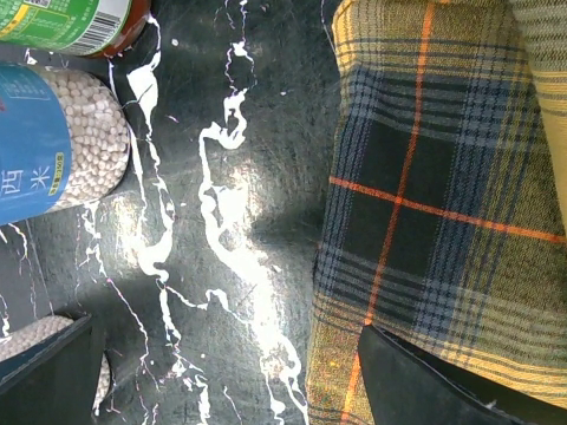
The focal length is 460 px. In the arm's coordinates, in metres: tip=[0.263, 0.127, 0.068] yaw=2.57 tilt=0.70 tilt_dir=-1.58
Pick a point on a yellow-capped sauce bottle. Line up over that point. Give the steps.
Yellow-capped sauce bottle: pixel (73, 20)
Going straight down, the gripper lands at: (282, 284)
Gap right in the image ≈ -0.059 m
Gap up in the image ≈ 0.099 m
Image right, in the arm's axes = (cos(yaw), sin(yaw)) = (cos(2.57), sin(2.57)) = (-0.841, 0.541)
Image up, in the arm's axes = (-sin(yaw), cos(yaw)) = (-0.541, -0.841)
Move = gap right × image right + gap up × image up = -0.059 × (-0.841, 0.541) + 0.099 × (-0.541, -0.841) = (-0.004, -0.115) m
Target = tip + move = (0.263, 0.127) + (-0.004, -0.115) = (0.259, 0.012) m
Length of the move = √((-0.004)² + (-0.115)²) = 0.115 m
Lined up already (within 0.02 m)? 0.115 ≥ 0.02, so no
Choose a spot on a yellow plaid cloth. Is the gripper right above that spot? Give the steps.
Yellow plaid cloth: pixel (464, 239)
Going straight down, the gripper lands at: (282, 284)
Gap right in the image ≈ 0.067 m
Gap up in the image ≈ 0.030 m
Image right, in the arm's axes = (cos(yaw), sin(yaw)) = (cos(2.57), sin(2.57)) = (-0.841, 0.541)
Image up, in the arm's axes = (-sin(yaw), cos(yaw)) = (-0.541, -0.841)
Move = gap right × image right + gap up × image up = 0.067 × (-0.841, 0.541) + 0.030 × (-0.541, -0.841) = (-0.073, 0.011) m
Target = tip + move = (0.263, 0.127) + (-0.073, 0.011) = (0.190, 0.138) m
Length of the move = √((-0.073)² + 0.011²) = 0.074 m
Lined up (within 0.02 m)? 0.074 ≥ 0.02, so no
